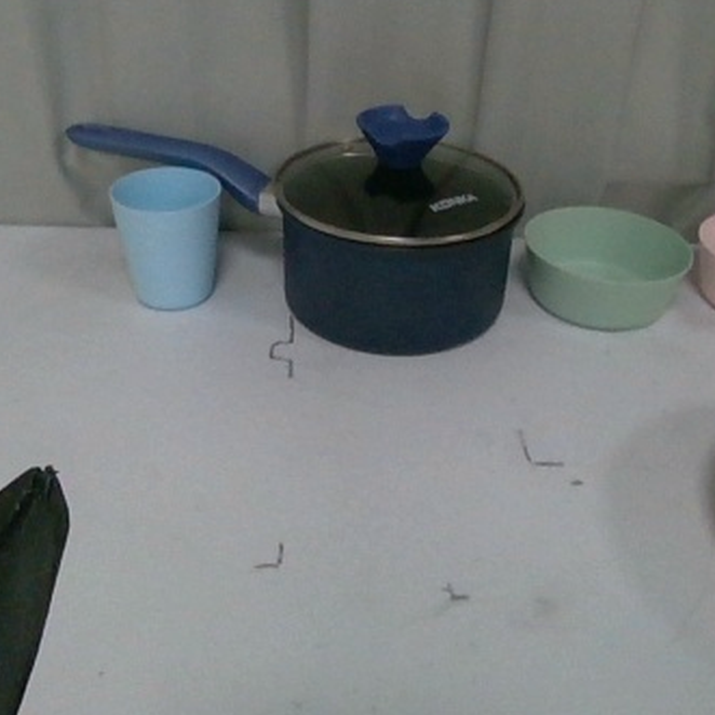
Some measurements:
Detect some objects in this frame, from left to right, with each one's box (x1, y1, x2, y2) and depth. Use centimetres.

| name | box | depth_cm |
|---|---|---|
| dark blue saucepan | [67, 106, 525, 354] | 59.5 |
| light blue cup | [110, 166, 220, 311] | 56.9 |
| green bowl | [525, 207, 693, 330] | 66.7 |

